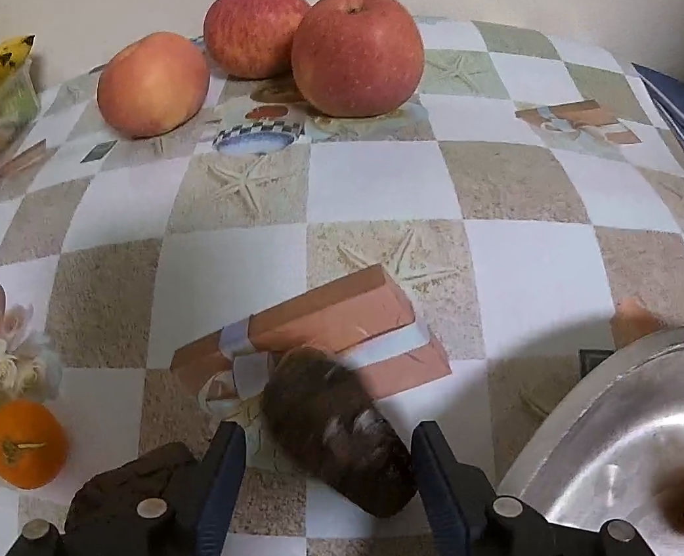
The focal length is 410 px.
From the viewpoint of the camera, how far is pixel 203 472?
8.1 cm

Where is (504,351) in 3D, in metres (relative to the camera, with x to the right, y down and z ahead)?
(0.060, 0.026, 0.138)

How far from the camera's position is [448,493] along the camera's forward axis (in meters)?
0.07

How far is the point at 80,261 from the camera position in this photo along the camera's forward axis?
6.71 inches

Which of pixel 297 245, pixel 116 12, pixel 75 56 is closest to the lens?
pixel 297 245

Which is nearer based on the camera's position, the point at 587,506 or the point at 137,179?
the point at 587,506

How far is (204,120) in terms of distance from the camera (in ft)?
0.76

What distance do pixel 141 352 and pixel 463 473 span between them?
0.13m

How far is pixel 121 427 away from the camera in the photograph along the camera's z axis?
5.19 inches

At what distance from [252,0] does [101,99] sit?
0.371 feet

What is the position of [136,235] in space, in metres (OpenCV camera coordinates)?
(-0.097, -0.022, 0.174)

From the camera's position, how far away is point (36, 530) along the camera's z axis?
52 mm

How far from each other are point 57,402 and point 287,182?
0.477ft

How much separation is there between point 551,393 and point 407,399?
0.181 feet

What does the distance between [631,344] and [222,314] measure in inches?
5.92

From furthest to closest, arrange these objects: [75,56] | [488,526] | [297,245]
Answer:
[75,56] → [297,245] → [488,526]

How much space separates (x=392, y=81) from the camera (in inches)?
7.50

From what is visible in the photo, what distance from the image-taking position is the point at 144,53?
0.19m

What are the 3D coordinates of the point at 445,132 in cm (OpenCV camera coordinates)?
(5.7, -8.1, 20.7)

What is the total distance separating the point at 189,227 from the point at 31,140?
0.24 meters

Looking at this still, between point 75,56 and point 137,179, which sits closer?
point 137,179

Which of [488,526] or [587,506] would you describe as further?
[587,506]

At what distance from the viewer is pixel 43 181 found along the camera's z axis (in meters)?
0.21
